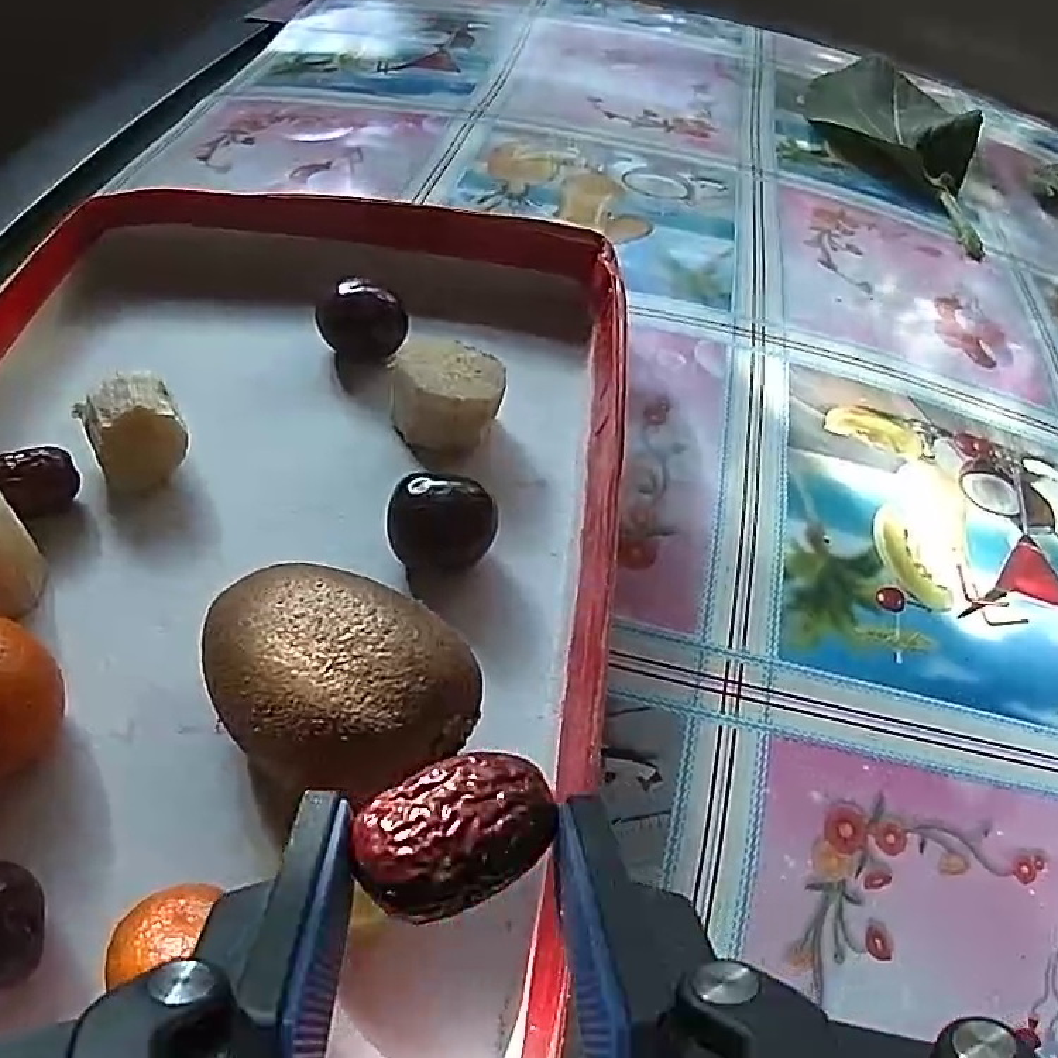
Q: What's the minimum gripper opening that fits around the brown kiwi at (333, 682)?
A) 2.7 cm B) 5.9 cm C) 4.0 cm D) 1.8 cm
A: B
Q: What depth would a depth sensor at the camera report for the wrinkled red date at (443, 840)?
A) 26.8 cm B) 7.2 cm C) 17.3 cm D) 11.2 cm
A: D
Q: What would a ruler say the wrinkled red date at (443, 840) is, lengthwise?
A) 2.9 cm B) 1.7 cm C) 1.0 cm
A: A
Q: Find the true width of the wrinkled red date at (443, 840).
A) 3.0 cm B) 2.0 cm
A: B
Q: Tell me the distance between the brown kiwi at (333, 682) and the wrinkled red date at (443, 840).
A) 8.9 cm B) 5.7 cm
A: B
